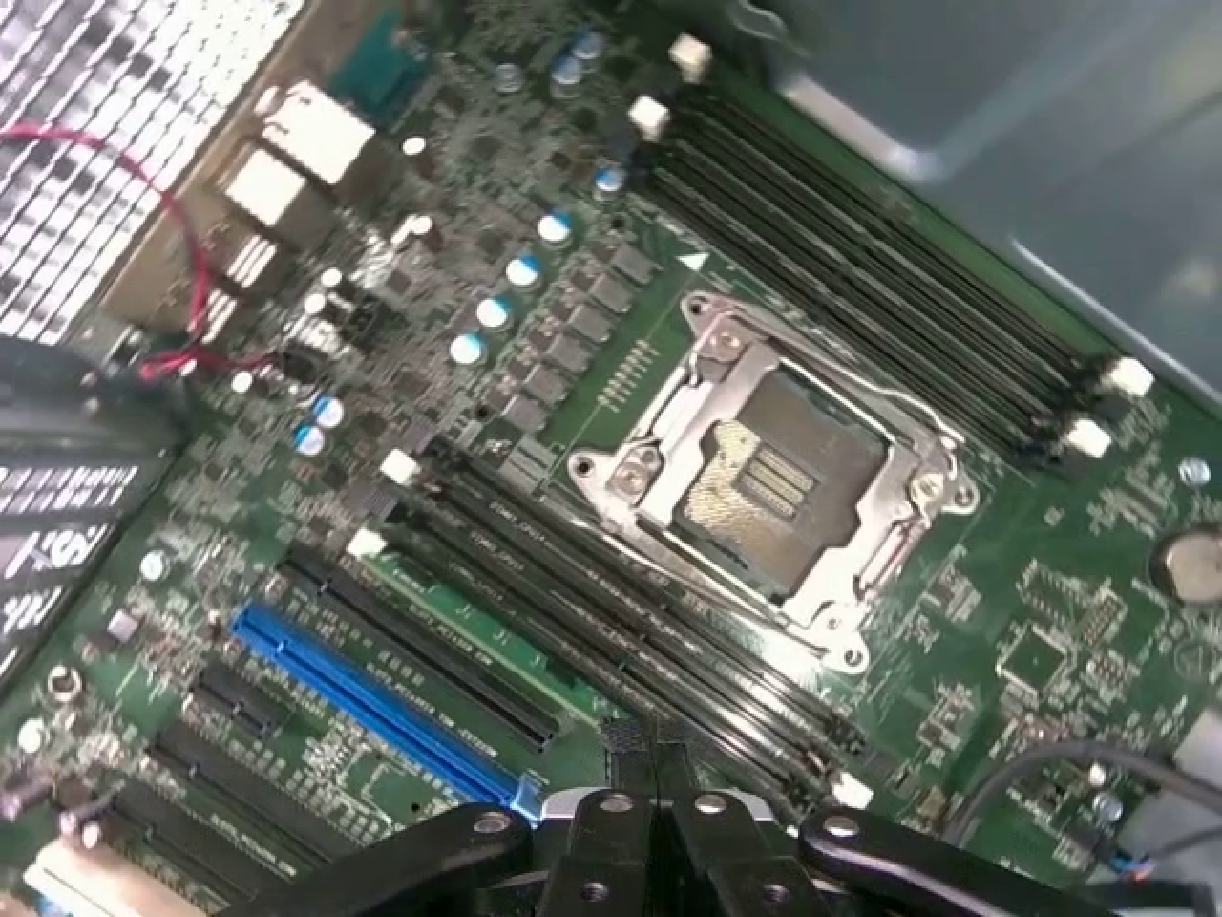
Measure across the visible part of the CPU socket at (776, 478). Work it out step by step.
Physical size ≈ 8.4 cm
Opposite edges: (655, 401), (904, 560)
Apparent size = √((904 - 655)² + (560 - 401)²) = 295 px
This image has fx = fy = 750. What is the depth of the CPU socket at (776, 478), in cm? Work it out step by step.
Depth = focal length × physical size / apparent size = 750 × 8.4 / 295 = 21.4 cm
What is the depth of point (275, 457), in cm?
21.4
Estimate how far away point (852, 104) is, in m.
0.209
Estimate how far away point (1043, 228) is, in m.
0.199
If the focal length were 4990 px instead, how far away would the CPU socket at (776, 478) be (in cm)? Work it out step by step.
Depth = focal length × physical size / apparent size = 4990 × 8.4 / 295 = 142.1 cm
